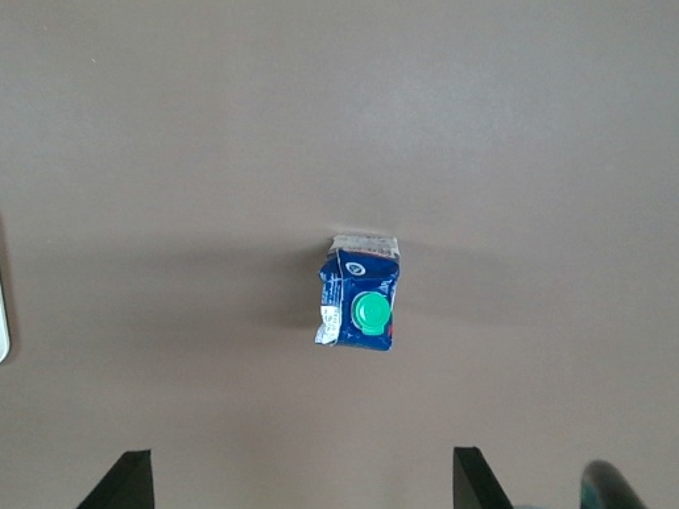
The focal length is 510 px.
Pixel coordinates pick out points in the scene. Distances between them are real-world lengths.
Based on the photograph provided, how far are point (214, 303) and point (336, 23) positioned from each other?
1.181 ft

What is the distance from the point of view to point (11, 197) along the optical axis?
620 millimetres

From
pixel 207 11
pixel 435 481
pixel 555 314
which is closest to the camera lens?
pixel 207 11

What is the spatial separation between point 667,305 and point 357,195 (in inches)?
15.74

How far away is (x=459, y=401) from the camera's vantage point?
64.5cm

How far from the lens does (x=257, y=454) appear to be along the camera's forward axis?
0.665 meters

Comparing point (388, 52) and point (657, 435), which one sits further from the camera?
point (657, 435)

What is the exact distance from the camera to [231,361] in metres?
0.646

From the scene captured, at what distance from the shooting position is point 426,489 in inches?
26.24

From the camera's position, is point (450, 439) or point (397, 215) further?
point (450, 439)

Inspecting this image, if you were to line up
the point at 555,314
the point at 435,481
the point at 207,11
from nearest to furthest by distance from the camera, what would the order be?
the point at 207,11
the point at 555,314
the point at 435,481

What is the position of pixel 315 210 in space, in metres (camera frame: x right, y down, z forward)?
(-0.028, -0.052, 0.611)

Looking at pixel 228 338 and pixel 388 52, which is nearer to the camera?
pixel 388 52

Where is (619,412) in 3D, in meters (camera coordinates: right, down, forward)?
(0.355, 0.201, 0.640)

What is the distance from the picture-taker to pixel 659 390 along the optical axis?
2.080 feet

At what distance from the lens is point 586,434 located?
64.6cm

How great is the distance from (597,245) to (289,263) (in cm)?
37.0

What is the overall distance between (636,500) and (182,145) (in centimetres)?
58.3

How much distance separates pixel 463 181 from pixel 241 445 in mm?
439

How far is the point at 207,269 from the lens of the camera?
2.058 ft

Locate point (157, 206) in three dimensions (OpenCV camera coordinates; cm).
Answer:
(-22.0, -5.8, 61.6)

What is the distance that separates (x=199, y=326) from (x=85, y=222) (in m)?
0.189

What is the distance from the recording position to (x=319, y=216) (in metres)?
0.612
